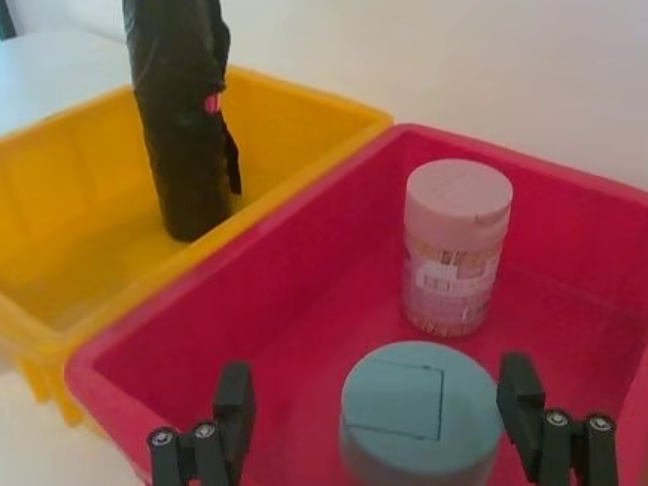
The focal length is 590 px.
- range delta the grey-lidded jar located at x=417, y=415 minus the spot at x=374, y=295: -16.2 cm
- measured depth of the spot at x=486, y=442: 16.9 cm
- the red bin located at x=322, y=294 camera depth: 32.8 cm
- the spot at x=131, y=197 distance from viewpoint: 41.3 cm
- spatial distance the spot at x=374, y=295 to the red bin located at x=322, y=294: 3.0 cm
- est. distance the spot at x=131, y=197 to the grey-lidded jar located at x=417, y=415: 30.3 cm
